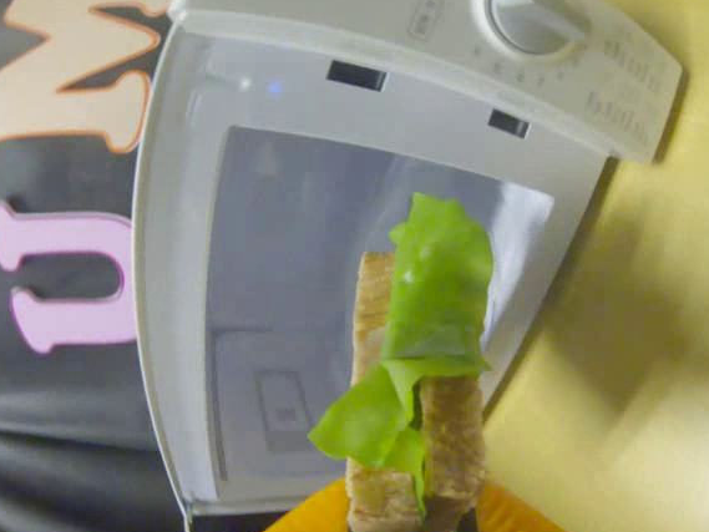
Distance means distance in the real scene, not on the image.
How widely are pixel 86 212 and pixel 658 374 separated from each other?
65.8 cm

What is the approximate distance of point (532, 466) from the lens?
0.233 metres

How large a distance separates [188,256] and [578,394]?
24.4cm

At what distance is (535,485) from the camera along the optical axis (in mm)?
226

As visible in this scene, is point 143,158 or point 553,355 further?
point 553,355

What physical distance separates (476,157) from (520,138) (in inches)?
1.08

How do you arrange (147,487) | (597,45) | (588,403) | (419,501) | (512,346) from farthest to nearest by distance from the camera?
(147,487)
(512,346)
(588,403)
(597,45)
(419,501)

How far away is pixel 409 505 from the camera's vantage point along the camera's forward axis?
0.288 feet

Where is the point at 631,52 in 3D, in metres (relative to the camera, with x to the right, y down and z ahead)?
(0.126, -0.126, 0.132)

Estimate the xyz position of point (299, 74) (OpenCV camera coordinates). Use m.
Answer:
(-0.024, -0.088, 0.142)

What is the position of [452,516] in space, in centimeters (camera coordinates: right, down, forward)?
(2.5, 7.9, 8.7)

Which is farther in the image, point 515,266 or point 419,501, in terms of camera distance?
point 515,266

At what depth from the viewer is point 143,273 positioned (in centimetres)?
15.9

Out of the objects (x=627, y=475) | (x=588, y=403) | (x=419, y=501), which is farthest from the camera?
(x=588, y=403)

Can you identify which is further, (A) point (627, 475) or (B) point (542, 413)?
(B) point (542, 413)

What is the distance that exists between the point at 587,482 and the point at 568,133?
245 millimetres

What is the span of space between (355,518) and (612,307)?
0.666ft

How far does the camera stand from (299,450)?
268 mm

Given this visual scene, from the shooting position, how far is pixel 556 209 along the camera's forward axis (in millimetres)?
207

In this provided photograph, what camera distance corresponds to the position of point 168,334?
176 mm

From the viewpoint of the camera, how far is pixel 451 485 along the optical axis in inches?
3.51

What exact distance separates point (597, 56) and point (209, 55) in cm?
16.2

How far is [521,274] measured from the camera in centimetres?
22.5
